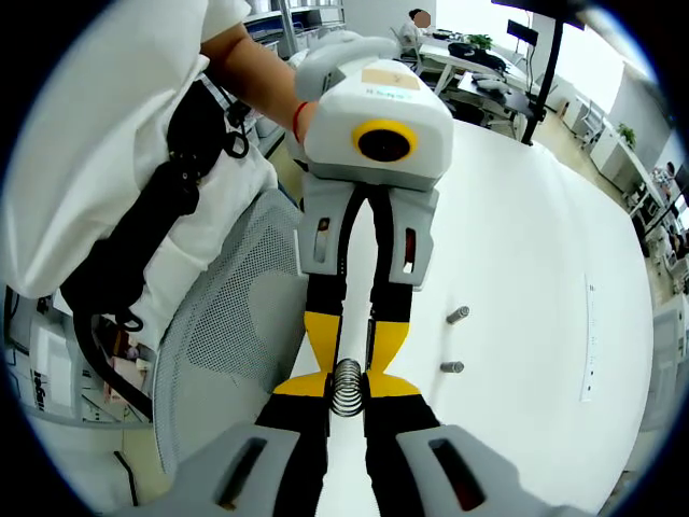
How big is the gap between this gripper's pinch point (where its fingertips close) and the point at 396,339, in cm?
3.1

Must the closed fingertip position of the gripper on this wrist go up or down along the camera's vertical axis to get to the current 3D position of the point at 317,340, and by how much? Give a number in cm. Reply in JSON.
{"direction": "up", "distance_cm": 1.8}

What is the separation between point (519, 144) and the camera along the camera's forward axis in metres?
0.50

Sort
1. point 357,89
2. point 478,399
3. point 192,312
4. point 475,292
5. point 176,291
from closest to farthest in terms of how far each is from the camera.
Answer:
point 357,89 → point 176,291 → point 192,312 → point 478,399 → point 475,292

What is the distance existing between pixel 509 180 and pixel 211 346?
0.69 meters

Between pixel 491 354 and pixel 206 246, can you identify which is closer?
pixel 206 246

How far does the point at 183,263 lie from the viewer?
169 mm

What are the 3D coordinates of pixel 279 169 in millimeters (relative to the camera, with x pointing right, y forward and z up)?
(-542, 1610, 766)

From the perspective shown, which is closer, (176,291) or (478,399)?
(176,291)

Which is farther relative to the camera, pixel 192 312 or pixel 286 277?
pixel 286 277

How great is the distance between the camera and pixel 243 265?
285 millimetres

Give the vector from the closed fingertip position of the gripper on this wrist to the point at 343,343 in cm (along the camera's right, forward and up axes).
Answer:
(-1.1, 19.4, -4.9)

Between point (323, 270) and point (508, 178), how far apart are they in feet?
1.85

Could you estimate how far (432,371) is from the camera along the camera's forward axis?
0.29 m

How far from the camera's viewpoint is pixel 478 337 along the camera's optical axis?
11.85 inches

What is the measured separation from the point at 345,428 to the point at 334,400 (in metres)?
0.23

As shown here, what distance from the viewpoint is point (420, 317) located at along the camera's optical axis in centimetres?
32.6

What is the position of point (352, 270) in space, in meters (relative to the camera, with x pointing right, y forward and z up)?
(0.007, 0.367, -0.006)

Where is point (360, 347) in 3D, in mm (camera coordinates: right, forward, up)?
(17, 315, -116)

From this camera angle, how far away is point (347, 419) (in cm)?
27.1

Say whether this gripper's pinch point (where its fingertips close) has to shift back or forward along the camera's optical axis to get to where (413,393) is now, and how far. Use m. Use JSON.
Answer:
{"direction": "back", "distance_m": 0.046}

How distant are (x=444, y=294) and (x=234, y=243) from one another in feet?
1.03

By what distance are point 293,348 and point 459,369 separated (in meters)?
0.27

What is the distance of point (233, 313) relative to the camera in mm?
280

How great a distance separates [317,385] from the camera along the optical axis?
0.09m

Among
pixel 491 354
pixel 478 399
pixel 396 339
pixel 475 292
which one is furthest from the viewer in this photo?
pixel 475 292

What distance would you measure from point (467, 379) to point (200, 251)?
38.0 centimetres
